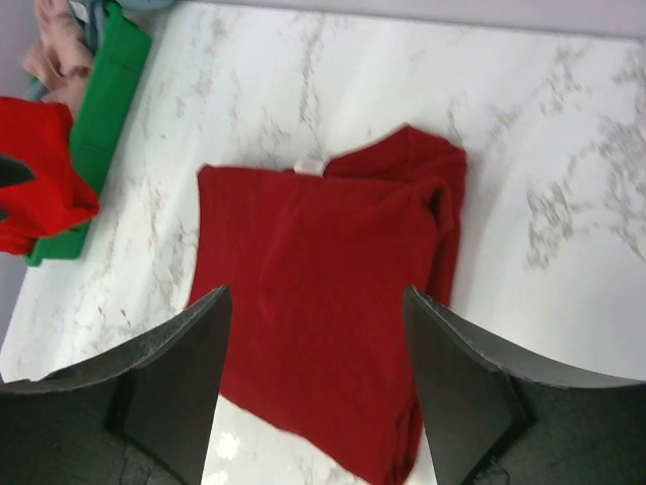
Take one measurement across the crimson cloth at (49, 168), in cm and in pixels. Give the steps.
True size ~ 17.6 cm
Opposite edges: (49, 104), (49, 235)
Size in the image = 235 - 104 = 131 px
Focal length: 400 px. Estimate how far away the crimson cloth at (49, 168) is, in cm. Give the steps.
Depth = focal length * true size / size in the image = 400 * 17.6 / 131 = 53.7 cm
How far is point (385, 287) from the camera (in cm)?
24.3
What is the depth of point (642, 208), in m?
0.20
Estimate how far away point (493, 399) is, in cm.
7.3
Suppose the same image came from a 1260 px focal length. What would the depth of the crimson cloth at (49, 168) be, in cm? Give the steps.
Depth = focal length * true size / size in the image = 1260 * 17.6 / 131 = 169.3 cm
